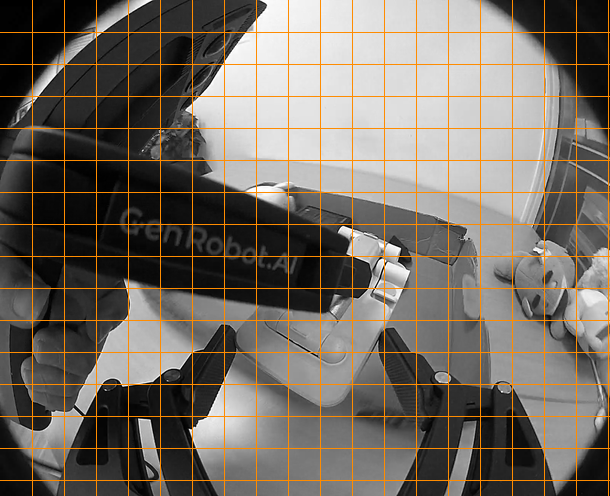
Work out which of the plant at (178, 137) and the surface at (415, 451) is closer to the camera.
The surface at (415, 451) is nearer.
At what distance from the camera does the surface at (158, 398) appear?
5.9cm, roughly.
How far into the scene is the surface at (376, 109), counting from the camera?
The camera is 73.2cm from the surface at (376, 109).
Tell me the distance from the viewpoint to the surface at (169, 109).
Estimated at 6.1cm.
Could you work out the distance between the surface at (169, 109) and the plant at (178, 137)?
I get 126.5cm.
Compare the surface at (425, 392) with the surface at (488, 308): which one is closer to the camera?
The surface at (425, 392) is nearer.
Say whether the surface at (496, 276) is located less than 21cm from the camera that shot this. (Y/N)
N
